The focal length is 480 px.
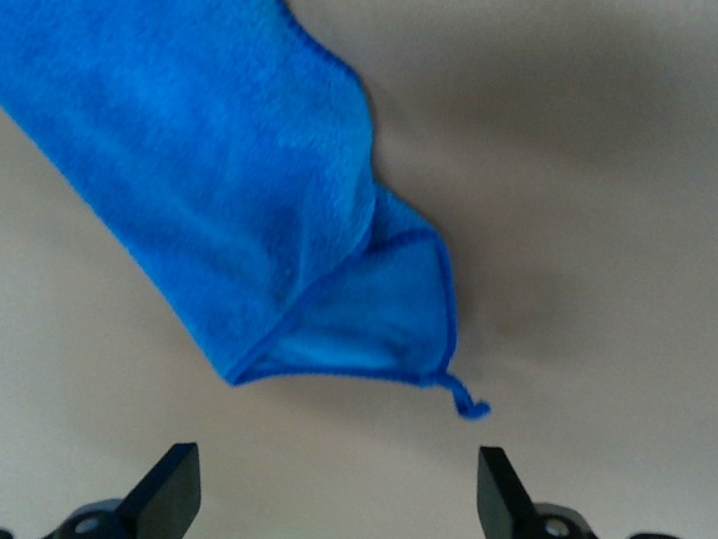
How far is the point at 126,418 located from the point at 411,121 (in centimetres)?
26.1

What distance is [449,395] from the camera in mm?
224

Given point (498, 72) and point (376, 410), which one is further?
point (376, 410)

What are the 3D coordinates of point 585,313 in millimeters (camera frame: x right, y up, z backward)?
(88, -17, -184)

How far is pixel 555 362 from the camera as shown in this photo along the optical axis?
19.9cm

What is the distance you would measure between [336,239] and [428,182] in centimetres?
3.9

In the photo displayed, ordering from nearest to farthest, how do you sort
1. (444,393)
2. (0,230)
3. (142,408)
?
(444,393)
(0,230)
(142,408)

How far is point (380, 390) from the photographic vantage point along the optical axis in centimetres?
23.4

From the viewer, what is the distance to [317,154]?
6.34 inches

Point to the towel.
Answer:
(242, 193)

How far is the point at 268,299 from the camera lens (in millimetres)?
203

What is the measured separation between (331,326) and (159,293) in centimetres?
9.2

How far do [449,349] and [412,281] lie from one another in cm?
3.5

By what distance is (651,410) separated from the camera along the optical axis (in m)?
0.197

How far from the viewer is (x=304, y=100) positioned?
6.24 inches

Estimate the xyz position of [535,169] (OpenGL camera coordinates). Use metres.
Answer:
(0.060, 0.034, -0.162)

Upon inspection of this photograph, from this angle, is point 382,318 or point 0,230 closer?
point 382,318

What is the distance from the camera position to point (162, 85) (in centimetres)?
16.8
